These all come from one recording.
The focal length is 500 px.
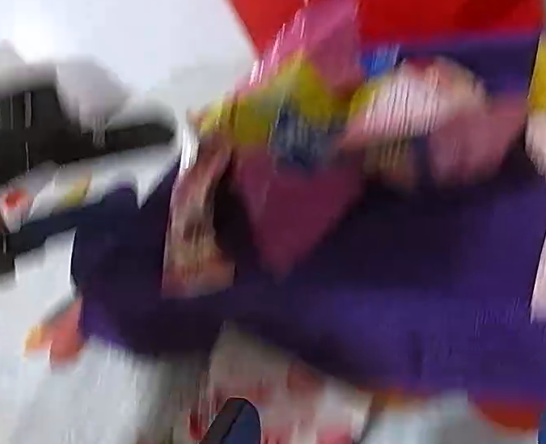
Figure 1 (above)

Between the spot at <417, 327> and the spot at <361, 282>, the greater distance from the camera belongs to the spot at <361, 282>.
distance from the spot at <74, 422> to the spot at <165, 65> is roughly 0.468 m
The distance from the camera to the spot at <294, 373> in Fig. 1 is 0.176 m.
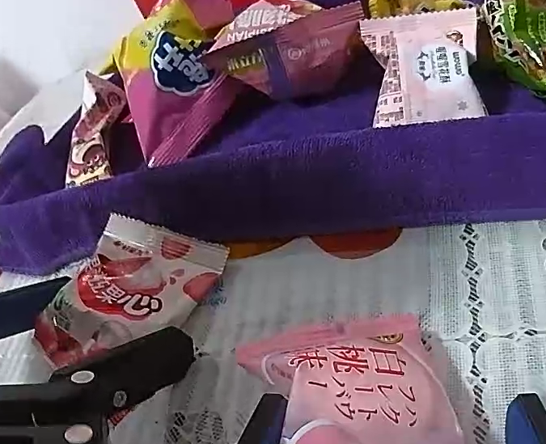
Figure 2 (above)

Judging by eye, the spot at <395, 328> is 0.136 m from the camera.
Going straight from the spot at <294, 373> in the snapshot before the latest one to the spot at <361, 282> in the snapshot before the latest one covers 0.052 m.
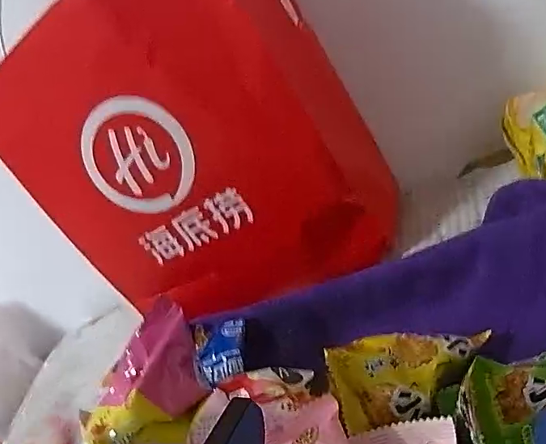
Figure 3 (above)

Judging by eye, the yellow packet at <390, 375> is 0.190 m from the camera.
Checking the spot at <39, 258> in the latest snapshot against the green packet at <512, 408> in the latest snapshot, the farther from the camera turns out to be the spot at <39, 258> in the latest snapshot.
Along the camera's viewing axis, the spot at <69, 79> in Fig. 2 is 0.585 m out.
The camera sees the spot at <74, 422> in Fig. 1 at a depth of 0.228 m.
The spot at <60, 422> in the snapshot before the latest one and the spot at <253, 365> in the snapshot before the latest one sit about 0.057 m from each other.
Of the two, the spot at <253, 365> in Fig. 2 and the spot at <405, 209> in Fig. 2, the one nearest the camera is the spot at <253, 365> in Fig. 2.
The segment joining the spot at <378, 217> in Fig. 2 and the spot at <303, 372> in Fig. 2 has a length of 0.070 m.
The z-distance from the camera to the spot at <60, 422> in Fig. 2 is 0.116 m.
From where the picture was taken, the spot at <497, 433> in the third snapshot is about 0.135 m away.
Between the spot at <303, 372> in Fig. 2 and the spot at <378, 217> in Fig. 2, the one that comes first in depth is the spot at <303, 372> in Fig. 2.
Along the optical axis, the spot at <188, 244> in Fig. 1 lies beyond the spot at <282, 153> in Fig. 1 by 0.039 m.
